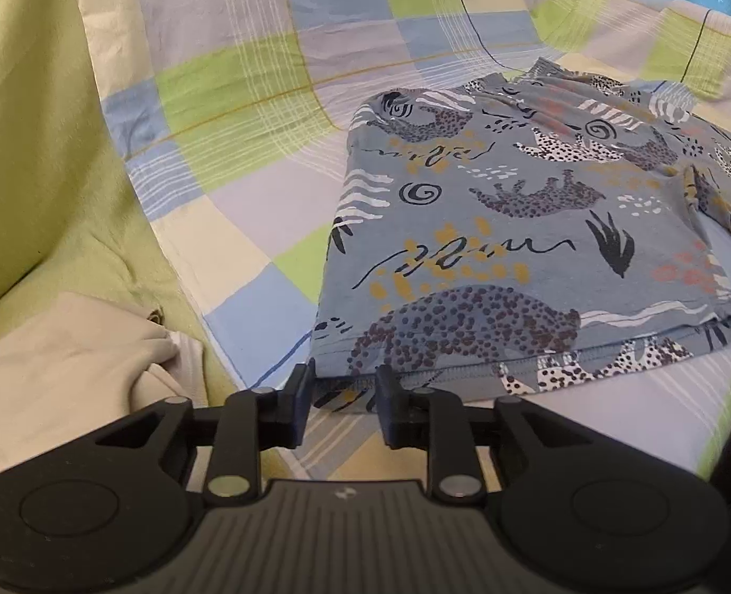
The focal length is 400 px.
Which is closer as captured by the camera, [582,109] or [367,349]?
[367,349]

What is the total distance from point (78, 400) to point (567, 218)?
307 mm

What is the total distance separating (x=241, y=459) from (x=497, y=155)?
1.062 feet

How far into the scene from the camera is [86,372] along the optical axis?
166 millimetres

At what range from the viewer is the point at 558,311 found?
200 millimetres

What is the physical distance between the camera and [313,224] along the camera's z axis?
300 mm

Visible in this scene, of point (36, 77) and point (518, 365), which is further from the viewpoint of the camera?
point (36, 77)

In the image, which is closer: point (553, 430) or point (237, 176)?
point (553, 430)

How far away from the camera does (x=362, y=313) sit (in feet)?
0.71

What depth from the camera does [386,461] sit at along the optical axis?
17.2 centimetres

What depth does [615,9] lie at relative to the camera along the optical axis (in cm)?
48.0

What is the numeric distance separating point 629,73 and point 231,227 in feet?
2.28

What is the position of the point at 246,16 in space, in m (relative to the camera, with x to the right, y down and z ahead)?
(-0.126, -0.302, 0.338)

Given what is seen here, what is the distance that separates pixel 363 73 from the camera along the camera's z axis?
448mm

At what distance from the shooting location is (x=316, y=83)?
417mm

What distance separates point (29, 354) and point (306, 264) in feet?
0.68

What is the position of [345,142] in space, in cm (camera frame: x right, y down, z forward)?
(-2.0, -16.2, 39.7)

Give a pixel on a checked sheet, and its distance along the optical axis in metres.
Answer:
(246, 98), 0.375 metres
